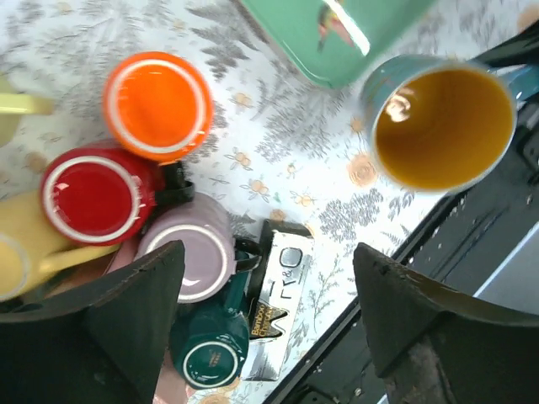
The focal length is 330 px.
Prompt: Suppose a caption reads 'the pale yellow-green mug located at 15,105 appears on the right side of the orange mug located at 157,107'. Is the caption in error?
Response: Yes.

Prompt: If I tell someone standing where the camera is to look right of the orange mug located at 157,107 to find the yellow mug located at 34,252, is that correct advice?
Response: No.

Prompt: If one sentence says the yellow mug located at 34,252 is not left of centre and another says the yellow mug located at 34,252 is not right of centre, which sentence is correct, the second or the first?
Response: The second.

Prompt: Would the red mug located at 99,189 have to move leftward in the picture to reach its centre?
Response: No.

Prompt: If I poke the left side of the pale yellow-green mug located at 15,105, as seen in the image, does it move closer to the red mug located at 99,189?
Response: Yes.

